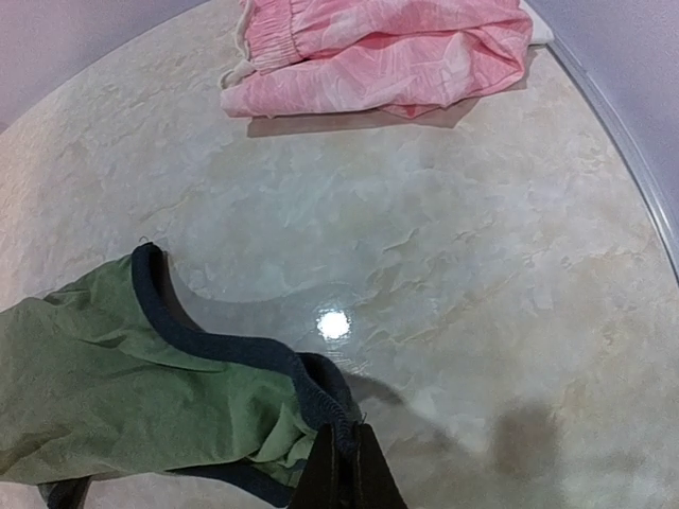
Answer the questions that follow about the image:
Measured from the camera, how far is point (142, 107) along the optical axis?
35.6 centimetres

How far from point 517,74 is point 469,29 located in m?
0.055

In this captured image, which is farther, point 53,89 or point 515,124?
point 53,89

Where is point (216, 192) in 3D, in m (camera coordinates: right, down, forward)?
(-0.103, -0.050, 0.286)

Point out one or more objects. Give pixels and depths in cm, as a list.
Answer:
- pink garment [371, 52]: 25.9 cm

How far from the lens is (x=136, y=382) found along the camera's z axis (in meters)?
0.228

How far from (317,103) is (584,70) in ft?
0.958

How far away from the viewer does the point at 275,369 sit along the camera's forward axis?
20.2 centimetres

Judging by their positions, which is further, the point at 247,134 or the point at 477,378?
the point at 247,134

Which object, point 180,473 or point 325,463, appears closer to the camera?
point 325,463

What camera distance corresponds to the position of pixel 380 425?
0.203 metres

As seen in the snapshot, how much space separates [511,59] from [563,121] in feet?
0.220

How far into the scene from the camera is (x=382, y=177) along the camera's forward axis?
0.259 metres

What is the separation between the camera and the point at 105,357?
24.1 centimetres

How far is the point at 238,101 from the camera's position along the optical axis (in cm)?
26.2

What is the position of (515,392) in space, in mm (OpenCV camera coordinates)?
(106, 85, 192)

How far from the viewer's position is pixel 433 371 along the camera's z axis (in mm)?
208

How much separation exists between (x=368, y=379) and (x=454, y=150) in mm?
174
